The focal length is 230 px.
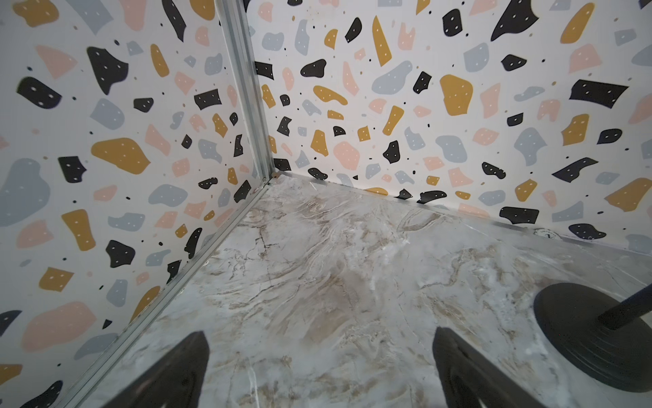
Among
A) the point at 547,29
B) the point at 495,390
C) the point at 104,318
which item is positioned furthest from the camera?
the point at 104,318

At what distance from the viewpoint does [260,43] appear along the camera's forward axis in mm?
408

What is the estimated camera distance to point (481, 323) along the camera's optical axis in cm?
29.2

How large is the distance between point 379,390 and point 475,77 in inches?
15.84

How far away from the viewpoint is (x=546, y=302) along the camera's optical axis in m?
0.29

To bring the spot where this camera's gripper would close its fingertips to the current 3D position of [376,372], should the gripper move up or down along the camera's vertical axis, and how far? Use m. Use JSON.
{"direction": "down", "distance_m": 0.116}

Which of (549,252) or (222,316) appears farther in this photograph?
(549,252)

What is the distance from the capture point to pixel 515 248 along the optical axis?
0.37 metres

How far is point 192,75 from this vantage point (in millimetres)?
360

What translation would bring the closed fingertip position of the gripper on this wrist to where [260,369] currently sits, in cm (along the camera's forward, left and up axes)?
(17.2, 7.0, -11.7)

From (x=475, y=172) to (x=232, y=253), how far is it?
0.44 metres

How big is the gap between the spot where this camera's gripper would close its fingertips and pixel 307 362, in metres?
0.21

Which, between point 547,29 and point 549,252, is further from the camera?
point 549,252

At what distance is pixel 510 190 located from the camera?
404mm

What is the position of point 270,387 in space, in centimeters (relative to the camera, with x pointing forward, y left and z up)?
(25.4, 5.7, -17.8)

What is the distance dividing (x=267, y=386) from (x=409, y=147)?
406mm

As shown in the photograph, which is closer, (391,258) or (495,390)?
(495,390)

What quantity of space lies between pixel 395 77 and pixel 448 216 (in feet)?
0.81

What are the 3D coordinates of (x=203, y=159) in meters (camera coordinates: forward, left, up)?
(0.413, 0.213, 0.092)

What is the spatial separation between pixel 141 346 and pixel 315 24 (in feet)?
1.61

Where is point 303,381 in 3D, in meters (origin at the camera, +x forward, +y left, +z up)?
(0.256, 0.021, -0.174)

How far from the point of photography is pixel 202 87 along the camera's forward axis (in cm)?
38.1

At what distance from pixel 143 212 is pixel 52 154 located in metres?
0.11

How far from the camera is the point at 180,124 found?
36.1cm

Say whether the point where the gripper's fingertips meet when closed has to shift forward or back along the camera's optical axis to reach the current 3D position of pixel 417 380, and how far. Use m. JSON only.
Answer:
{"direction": "forward", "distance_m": 0.160}

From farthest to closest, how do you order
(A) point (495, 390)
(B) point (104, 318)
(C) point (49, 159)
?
(B) point (104, 318)
(C) point (49, 159)
(A) point (495, 390)

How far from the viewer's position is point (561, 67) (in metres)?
0.29
